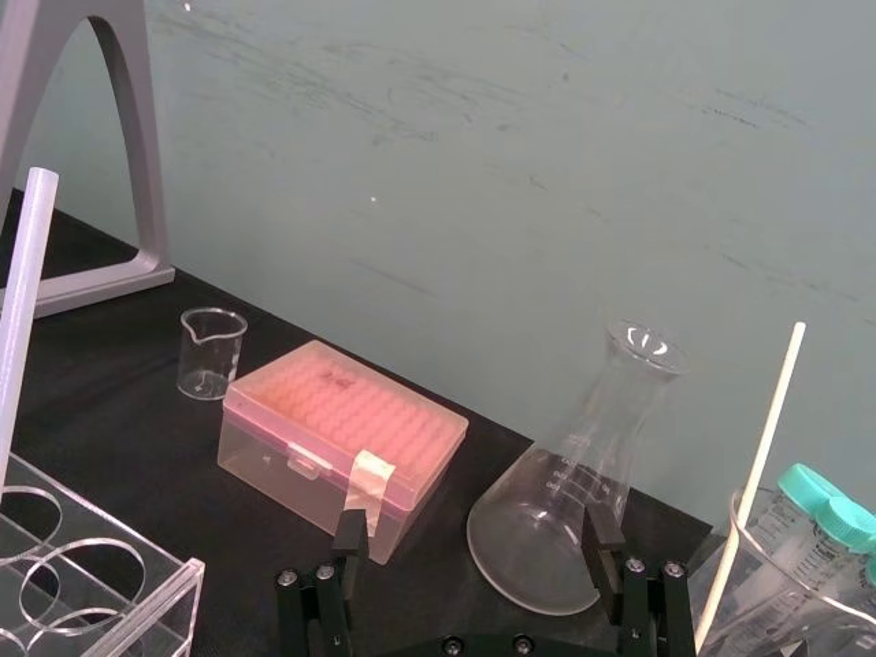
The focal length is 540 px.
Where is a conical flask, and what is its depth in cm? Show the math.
Pixel: (524, 523)
Opposite edges: (516, 602), (622, 322)
Apparent span = √((622 - 516)² + (602 - 322)²) = 299 px
True span ≈ 15.6 cm
Distance = focal length × true span / apparent span = 540 × 15.6 / 299 = 28.2 cm
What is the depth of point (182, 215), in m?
0.79
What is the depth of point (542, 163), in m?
0.60
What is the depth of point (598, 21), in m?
0.54
